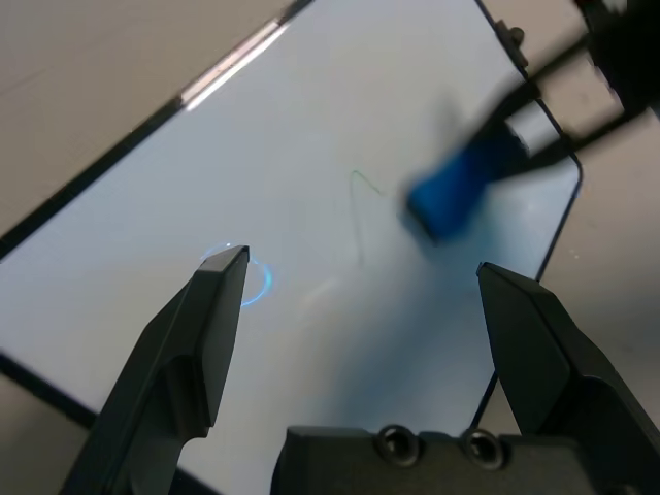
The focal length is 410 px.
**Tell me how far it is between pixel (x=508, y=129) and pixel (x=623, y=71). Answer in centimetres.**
Pixel (x=508, y=129) and pixel (x=623, y=71) sit about 6.3 centimetres from each other.

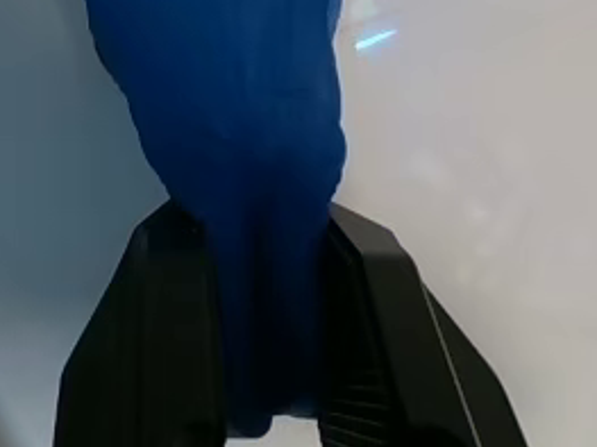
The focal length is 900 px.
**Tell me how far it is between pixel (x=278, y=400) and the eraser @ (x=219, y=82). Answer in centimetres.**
Pixel (x=278, y=400) and the eraser @ (x=219, y=82) sit about 4.4 centimetres from each other.

